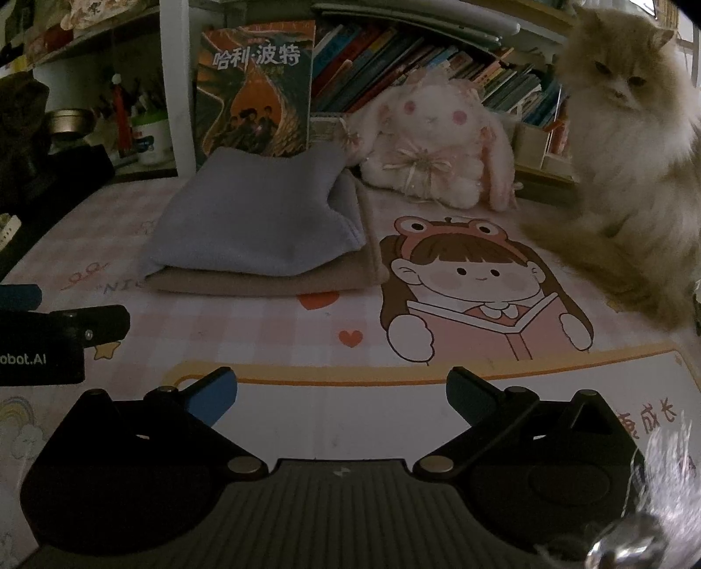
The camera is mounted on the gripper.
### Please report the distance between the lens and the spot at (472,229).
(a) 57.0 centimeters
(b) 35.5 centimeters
(b) 35.5 centimeters

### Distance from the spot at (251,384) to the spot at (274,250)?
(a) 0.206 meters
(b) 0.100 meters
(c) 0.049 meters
(b) 0.100 meters

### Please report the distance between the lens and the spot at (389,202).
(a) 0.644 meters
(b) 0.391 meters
(b) 0.391 meters

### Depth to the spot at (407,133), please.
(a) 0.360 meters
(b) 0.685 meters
(a) 0.360 meters

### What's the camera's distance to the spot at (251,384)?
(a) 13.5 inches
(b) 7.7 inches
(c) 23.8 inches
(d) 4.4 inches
(b) 7.7 inches

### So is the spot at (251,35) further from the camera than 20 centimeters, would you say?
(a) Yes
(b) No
(a) Yes

